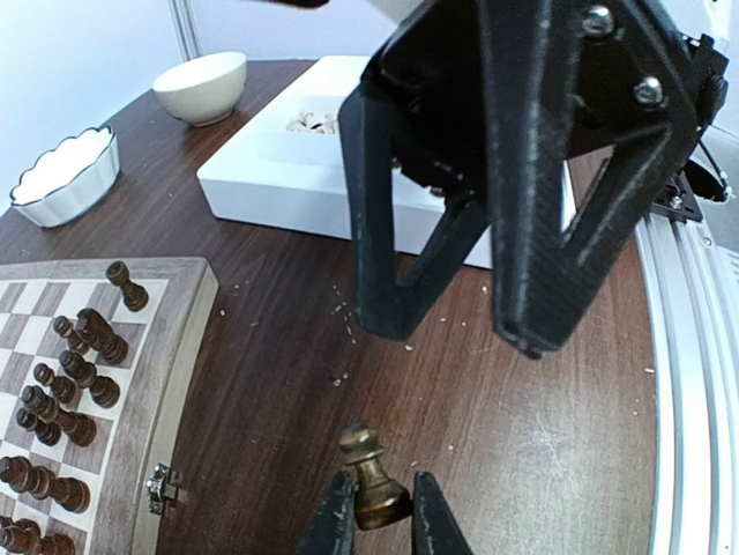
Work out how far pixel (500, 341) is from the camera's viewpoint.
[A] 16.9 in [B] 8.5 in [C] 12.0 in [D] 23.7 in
B
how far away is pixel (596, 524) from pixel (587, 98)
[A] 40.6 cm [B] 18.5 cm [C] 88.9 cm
B
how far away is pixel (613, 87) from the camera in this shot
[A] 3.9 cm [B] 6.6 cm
B
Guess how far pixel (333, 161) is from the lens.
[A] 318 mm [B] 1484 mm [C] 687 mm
A
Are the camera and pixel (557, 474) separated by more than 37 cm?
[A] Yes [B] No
B
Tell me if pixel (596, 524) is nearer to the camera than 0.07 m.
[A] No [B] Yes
A
